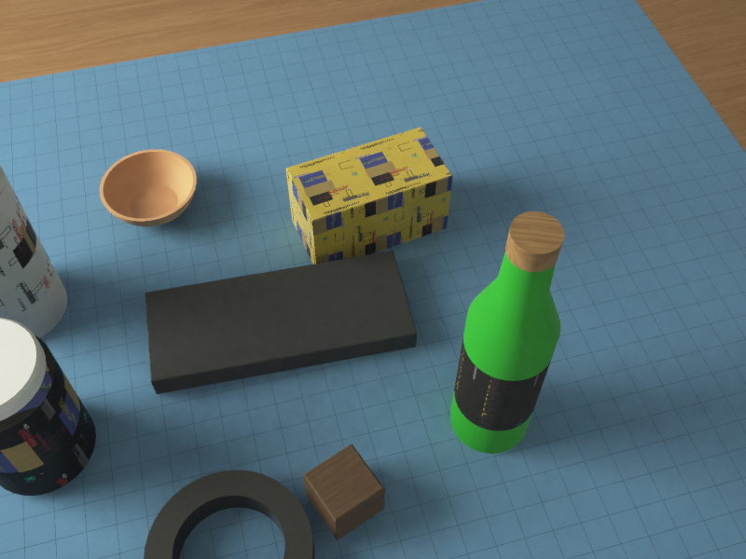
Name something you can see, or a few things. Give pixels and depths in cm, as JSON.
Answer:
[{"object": "cube", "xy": [344, 491], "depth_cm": 57.4}, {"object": "box", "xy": [369, 197], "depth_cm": 68.7}]

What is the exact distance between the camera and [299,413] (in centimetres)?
65.3

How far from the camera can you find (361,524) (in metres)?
0.60

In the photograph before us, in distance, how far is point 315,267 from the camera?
70.6 centimetres

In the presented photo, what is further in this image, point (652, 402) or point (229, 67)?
point (229, 67)

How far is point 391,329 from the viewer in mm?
671

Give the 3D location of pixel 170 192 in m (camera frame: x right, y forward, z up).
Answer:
(-0.188, 0.778, 0.081)

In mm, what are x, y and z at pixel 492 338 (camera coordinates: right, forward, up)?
(74, 517, -36)

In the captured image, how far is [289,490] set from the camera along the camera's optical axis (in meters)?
0.59

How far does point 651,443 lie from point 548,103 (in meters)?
0.37

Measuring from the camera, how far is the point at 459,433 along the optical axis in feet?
2.08

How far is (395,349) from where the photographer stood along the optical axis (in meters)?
0.68

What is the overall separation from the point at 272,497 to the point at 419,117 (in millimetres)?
420

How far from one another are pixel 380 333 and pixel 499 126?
0.28 meters

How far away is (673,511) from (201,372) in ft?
1.20

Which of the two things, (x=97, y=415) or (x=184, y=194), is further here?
(x=184, y=194)

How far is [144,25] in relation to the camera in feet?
6.15

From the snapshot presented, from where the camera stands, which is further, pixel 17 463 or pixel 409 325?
pixel 409 325
